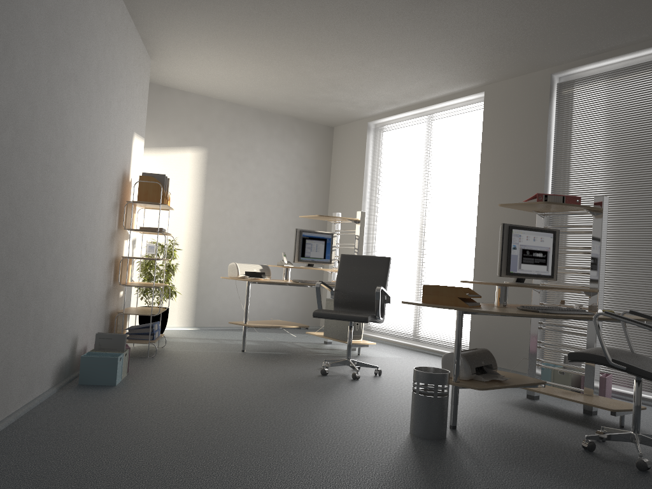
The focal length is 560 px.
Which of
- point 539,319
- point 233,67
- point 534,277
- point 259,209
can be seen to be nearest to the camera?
point 534,277

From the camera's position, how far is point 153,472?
240 centimetres

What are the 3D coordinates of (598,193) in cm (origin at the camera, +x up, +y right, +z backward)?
(45, 244, -504)

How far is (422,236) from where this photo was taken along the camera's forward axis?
695 cm

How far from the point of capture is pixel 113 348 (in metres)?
4.15

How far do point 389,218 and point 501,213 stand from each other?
185 centimetres

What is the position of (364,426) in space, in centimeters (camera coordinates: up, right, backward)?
(-107, 23, -330)

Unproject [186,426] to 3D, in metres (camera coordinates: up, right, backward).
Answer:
(-0.99, -0.76, -3.07)

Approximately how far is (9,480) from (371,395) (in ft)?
8.16

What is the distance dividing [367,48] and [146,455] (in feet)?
13.5

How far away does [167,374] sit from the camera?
4.36 m

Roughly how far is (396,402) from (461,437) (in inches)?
30.8

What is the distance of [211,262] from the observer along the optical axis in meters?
7.32

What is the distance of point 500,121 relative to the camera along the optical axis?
5913 millimetres

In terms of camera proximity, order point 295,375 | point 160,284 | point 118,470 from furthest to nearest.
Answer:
point 160,284 → point 295,375 → point 118,470

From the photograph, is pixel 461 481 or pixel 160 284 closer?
pixel 461 481

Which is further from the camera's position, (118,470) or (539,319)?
(539,319)

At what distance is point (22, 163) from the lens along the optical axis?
288cm

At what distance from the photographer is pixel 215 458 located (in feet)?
8.56

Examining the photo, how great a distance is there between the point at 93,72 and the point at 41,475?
2.79 metres

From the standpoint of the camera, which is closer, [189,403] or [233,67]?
[189,403]

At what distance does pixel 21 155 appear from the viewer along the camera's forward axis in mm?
2853

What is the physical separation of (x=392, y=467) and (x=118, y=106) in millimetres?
3707
